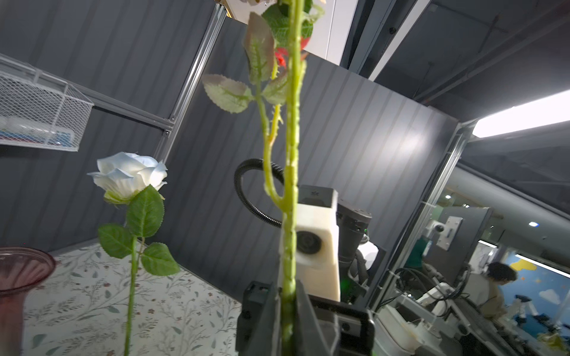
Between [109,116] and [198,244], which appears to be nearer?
[109,116]

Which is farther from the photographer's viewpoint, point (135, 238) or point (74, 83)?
point (74, 83)

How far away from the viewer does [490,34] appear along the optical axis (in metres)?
2.326

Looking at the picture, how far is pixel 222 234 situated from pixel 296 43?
2.748 feet

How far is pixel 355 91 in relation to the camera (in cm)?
75.7

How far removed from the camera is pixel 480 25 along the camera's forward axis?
2304mm

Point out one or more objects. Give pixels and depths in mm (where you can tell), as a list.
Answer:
- pink vase (18, 278)
- pale blue rose (129, 175): 227 mm

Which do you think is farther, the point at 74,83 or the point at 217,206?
the point at 217,206

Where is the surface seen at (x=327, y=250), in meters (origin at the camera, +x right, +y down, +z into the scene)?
(0.026, 0.042, 0.124)

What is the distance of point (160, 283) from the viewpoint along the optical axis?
666 millimetres

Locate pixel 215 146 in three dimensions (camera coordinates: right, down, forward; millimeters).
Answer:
(-286, -122, 824)

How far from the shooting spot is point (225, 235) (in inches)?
32.60

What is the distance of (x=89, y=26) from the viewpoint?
1.518ft

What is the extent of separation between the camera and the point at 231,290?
83.1 cm

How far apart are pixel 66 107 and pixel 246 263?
2.238 ft

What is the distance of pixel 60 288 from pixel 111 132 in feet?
1.355

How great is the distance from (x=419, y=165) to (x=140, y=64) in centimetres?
99.1

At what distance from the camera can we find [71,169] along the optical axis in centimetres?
56.4
